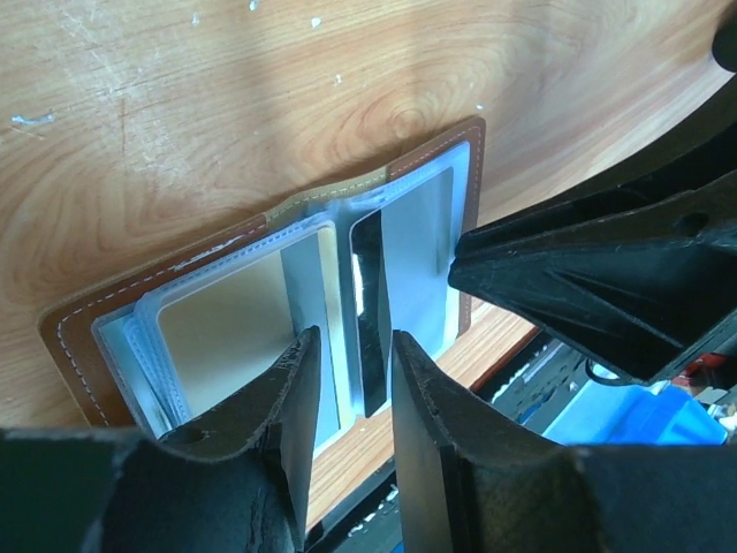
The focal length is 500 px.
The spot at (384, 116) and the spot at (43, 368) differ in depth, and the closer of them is the spot at (43, 368).
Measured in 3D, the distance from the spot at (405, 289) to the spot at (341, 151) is 6 cm.
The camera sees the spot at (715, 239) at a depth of 13 cm.
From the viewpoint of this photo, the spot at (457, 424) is 8 cm away.
